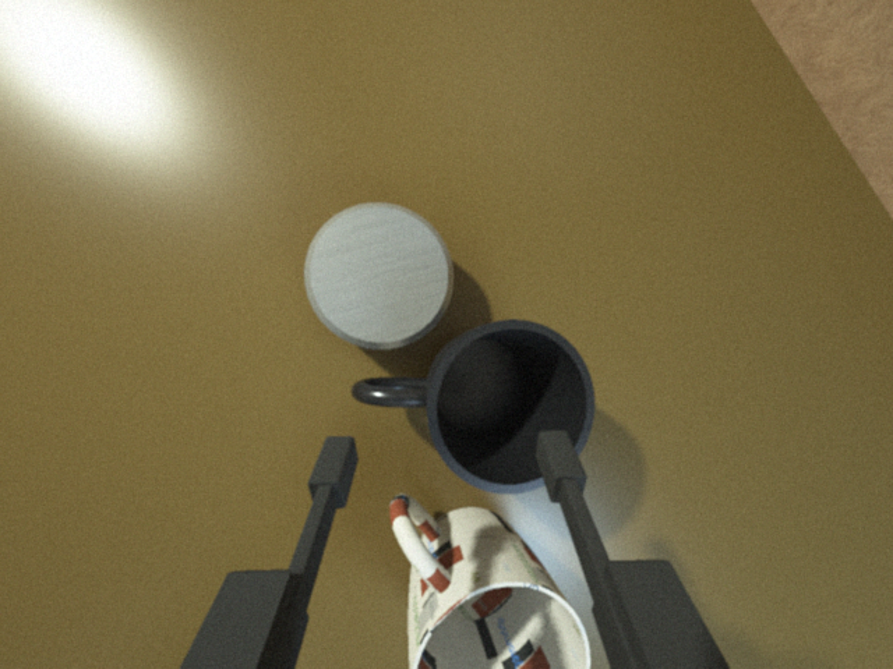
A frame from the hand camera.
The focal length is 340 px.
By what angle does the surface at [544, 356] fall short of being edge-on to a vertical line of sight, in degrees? roughly 5°
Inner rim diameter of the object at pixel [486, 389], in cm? roughly 8cm
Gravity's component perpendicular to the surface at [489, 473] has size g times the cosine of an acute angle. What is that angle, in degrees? roughly 87°
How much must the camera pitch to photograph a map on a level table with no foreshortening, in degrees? roughly 9°
